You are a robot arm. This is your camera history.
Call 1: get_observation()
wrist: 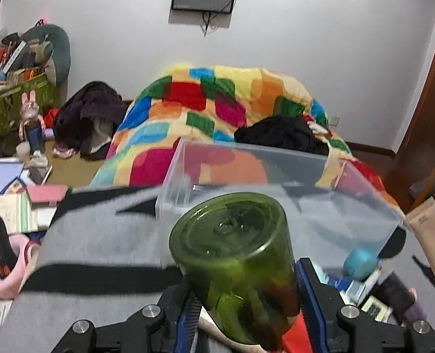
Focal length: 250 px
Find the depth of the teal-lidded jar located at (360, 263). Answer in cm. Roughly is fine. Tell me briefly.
Maybe 21 cm.
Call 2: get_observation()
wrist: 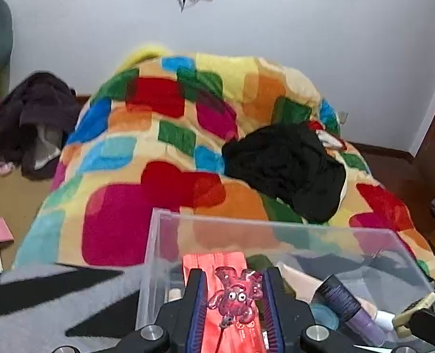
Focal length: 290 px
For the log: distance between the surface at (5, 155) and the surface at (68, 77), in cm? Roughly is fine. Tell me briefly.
Around 95 cm, point to point.
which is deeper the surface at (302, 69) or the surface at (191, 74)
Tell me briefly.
The surface at (302, 69) lies farther out.
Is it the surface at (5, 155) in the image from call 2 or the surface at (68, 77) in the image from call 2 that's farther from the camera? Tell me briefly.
The surface at (68, 77) in the image from call 2, by depth.
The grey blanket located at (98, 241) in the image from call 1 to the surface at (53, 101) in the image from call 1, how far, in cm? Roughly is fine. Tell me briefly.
About 174 cm apart.
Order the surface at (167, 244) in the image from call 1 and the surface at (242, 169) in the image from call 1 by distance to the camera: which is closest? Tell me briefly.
The surface at (167, 244) in the image from call 1 is nearer the lens.
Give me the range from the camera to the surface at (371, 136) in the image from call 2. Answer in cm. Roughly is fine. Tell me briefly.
Estimated at 213 cm.
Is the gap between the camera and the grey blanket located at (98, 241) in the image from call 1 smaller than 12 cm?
Nope
